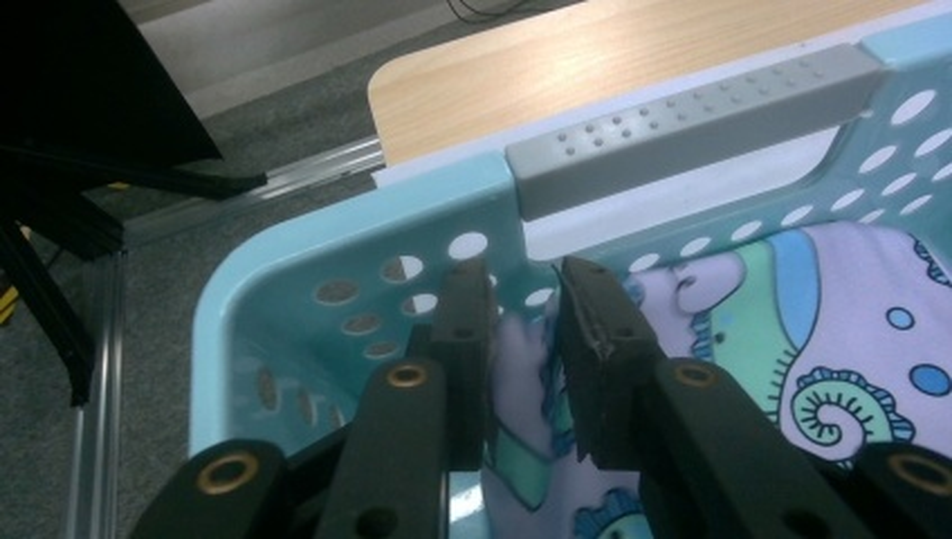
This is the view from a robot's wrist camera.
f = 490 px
Q: Looking at the grey handle bar, how wide is it?
A: 17 mm
Q: how big is the grey handle bar lengthwise
A: 81 mm
Q: Give me the depth of the cloth.
A: 111 mm
Q: Tell me the distance from the viewpoint to the grey handle bar.
A: 99 mm
